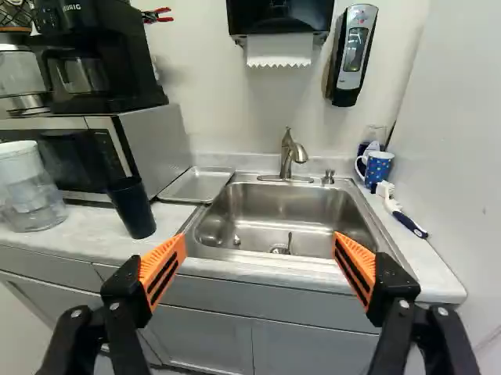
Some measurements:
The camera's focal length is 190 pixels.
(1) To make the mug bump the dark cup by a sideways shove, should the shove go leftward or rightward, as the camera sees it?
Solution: leftward
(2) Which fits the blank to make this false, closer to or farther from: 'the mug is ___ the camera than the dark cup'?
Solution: closer to
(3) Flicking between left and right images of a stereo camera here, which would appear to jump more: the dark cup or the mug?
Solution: the dark cup
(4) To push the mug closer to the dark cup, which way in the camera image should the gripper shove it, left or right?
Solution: left
